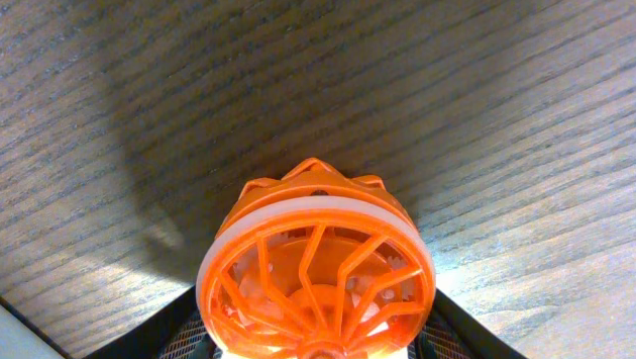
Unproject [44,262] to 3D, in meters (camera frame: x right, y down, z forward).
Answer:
(-0.076, 0.023, 0.090)

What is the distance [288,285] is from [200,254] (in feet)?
0.117

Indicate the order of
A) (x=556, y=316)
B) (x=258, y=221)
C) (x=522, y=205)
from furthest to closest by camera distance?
1. (x=556, y=316)
2. (x=522, y=205)
3. (x=258, y=221)

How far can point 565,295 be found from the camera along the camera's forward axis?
105 mm

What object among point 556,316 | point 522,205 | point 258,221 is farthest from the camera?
point 556,316

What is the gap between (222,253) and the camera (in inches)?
2.51

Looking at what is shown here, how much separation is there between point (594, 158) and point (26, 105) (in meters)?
0.136

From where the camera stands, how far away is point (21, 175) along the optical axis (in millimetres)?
78

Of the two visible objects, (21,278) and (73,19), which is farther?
(21,278)

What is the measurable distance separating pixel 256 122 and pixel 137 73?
2.7 cm

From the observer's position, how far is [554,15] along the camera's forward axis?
68mm

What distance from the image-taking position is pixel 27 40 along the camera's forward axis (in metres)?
0.065

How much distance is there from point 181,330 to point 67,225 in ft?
0.147

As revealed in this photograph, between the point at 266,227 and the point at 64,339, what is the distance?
9.3cm

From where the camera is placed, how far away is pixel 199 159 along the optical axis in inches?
3.10

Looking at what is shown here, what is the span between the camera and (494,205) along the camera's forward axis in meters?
0.088

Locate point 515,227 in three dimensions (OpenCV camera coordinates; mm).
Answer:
(56, 13, 92)

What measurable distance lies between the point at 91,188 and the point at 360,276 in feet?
0.226

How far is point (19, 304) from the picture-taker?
3.79 inches

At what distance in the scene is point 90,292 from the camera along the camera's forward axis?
9.6cm

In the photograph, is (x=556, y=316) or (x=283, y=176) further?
(x=556, y=316)

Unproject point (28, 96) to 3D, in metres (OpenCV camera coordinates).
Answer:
(-0.063, -0.018, 0.070)
